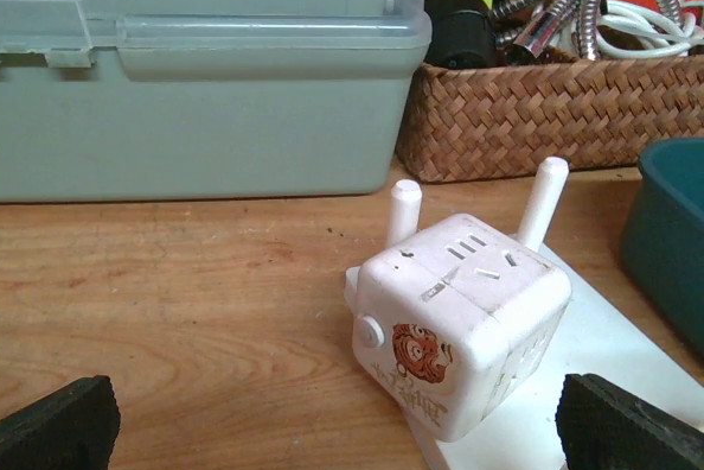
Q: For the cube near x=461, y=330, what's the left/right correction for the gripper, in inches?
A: right 1.5 in
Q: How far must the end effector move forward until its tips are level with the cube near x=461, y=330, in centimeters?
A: 4.3 cm
